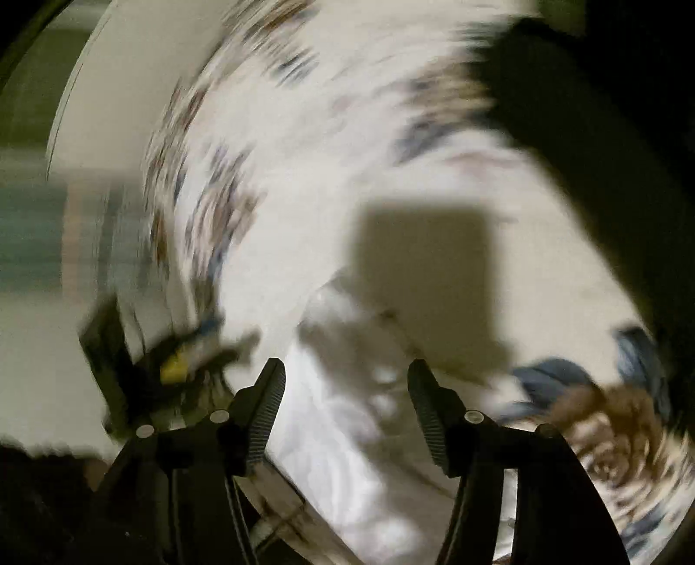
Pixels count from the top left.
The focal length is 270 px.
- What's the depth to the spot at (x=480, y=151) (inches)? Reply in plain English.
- The distance from the camera to the spot at (x=480, y=151) is 6 in.
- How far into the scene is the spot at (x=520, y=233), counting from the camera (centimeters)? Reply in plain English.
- From the lens, the spot at (x=520, y=233) is about 14 cm away.
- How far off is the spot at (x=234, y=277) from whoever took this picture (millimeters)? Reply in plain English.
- The spot at (x=234, y=277) has a depth from the camera of 296 mm.
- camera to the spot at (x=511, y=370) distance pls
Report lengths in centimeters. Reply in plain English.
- From the lens, the spot at (x=511, y=370) is about 14 cm away.
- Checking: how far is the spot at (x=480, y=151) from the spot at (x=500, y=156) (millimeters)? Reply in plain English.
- A string stretched from the spot at (x=480, y=151) to the spot at (x=500, y=156) would measure 14 mm.
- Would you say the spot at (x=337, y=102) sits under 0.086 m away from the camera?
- Nope
